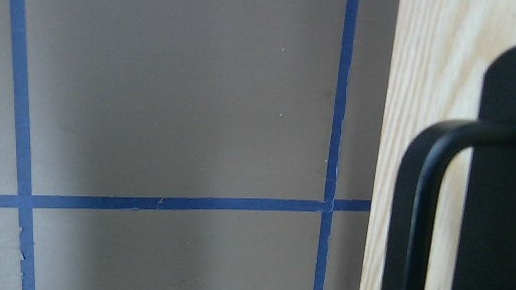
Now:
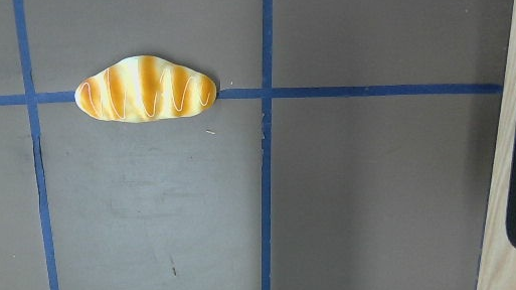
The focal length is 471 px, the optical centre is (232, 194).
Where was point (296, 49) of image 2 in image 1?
[64, 148]
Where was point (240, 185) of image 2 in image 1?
out of view
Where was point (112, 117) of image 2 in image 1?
out of view
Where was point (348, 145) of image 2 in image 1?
[139, 269]
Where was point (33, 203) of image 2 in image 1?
out of view
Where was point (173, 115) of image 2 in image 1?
out of view
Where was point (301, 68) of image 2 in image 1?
[72, 173]
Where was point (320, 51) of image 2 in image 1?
[98, 152]
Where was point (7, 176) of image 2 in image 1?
out of view
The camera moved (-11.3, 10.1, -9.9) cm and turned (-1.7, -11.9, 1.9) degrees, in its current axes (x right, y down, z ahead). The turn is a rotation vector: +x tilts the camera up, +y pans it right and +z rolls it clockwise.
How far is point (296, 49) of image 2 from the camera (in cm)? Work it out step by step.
Same point in image 1: (64, 148)
Lens distortion: small
Corrected for the turn = (64, 148) rotated by (1.7, 11.9, -1.9) degrees = (166, 140)
Shift in x = 166 - 296 = -130 px
Pixels from centre = 166 - 232 = -66 px
Depth = (focal length * move right - pixels from centre * move ahead) / shift = (471 * (-11.3) - (-66) * (-9.9)) / (-130) = (-5322.3 - 653.4) / (-130) = -5975.7 / (-130) = 46.0 cm
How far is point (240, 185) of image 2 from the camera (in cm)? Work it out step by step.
Same point in image 1: out of view, so can't triangulate
Depth ≈ 50.2 cm
